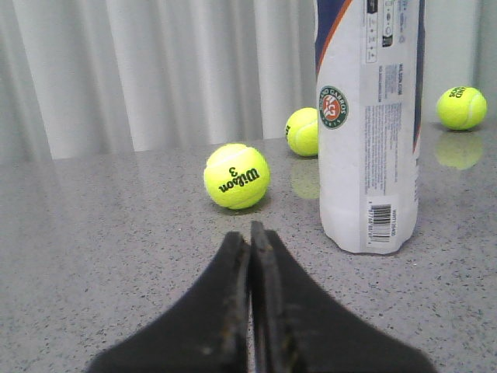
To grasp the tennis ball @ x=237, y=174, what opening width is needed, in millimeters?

65 millimeters

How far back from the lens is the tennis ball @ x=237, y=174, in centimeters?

37 centimeters

